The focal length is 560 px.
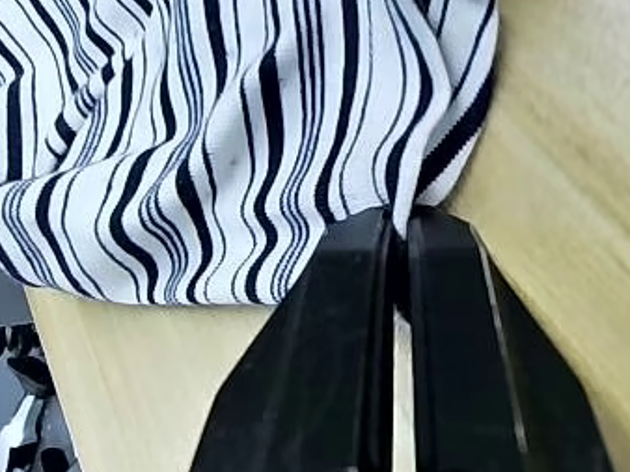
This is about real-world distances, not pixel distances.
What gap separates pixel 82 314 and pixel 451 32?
0.421 ft

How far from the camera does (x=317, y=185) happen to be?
0.351 feet

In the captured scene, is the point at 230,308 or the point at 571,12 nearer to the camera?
the point at 571,12

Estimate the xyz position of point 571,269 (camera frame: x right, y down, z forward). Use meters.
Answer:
(0.037, 0.005, 0.077)

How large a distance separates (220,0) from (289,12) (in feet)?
0.073

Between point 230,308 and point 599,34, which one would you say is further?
point 230,308

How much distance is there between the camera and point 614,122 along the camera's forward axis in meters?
0.072

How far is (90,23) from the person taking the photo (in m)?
0.163

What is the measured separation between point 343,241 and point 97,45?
0.109m

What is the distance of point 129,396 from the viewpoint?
15.3 cm

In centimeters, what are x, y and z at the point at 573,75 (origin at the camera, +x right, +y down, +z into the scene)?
(3.8, -2.3, 7.7)

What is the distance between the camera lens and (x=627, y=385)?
72 mm

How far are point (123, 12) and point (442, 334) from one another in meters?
0.127

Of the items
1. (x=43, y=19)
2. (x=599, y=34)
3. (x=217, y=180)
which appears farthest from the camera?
(x=43, y=19)

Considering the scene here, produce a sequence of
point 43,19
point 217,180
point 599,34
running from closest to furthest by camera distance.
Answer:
1. point 599,34
2. point 217,180
3. point 43,19

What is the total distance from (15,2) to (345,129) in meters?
0.137

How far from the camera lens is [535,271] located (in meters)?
0.082

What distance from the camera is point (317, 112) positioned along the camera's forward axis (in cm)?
10.5

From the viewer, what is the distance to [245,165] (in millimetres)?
116

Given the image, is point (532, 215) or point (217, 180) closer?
point (532, 215)

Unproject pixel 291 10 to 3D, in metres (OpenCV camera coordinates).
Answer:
(-0.004, -0.043, 0.106)

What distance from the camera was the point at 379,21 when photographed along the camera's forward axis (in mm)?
96
